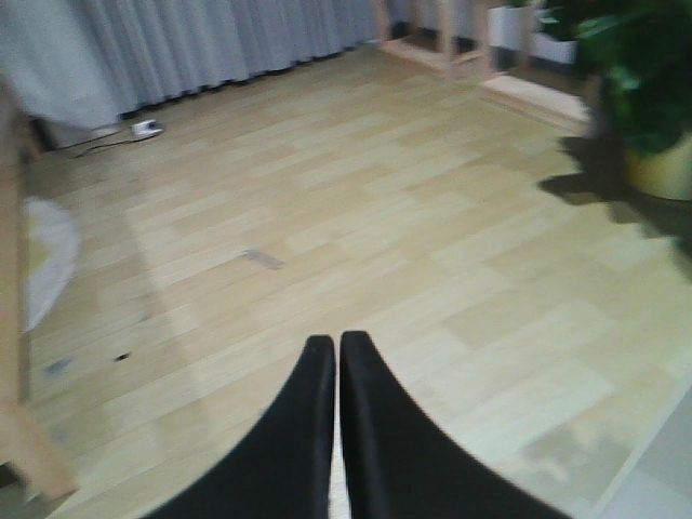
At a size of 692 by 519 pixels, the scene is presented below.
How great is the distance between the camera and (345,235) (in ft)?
5.448

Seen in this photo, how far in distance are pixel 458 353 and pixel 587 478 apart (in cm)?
34.1

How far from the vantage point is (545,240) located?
1610 mm

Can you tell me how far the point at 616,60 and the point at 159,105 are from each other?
2496mm

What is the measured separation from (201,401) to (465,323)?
65.9cm

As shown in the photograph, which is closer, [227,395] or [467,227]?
[227,395]

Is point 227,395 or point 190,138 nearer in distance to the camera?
point 227,395

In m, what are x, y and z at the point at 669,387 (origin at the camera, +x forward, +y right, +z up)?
(1.131, 0.700, -0.317)

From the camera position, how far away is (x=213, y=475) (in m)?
0.067

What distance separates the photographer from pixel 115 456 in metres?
1.188

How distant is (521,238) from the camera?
1.635 meters

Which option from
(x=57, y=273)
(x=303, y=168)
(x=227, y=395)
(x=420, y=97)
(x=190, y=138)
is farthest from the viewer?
(x=190, y=138)

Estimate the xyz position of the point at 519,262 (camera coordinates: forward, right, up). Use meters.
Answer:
(1.547, 0.530, -0.074)

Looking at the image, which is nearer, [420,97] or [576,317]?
[576,317]

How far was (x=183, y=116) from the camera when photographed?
2.940m

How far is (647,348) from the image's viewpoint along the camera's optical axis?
123.5 centimetres

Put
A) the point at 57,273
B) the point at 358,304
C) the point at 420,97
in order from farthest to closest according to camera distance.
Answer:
the point at 420,97 > the point at 57,273 > the point at 358,304

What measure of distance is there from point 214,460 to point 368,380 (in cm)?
117.3

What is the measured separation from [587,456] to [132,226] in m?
1.651

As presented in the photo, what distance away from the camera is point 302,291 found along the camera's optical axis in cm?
148.6

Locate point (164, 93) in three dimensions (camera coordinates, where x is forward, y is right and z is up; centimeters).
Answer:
(306.5, -97.1, 81.5)

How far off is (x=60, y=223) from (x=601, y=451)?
195.9 centimetres

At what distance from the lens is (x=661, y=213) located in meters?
1.629
